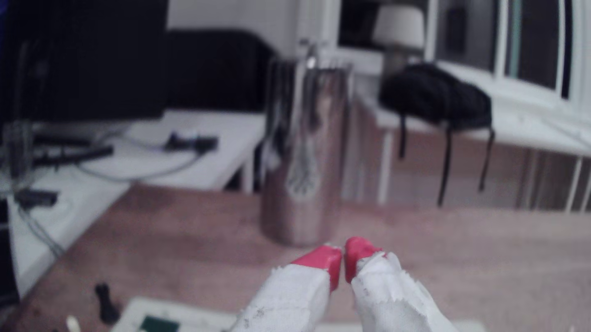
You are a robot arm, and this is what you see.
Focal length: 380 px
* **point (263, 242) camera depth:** 40 cm
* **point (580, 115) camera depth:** 137 cm
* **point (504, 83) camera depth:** 141 cm
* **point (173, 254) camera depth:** 36 cm
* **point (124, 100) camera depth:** 53 cm
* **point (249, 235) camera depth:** 41 cm
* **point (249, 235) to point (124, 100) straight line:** 32 cm
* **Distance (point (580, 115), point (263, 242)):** 173 cm
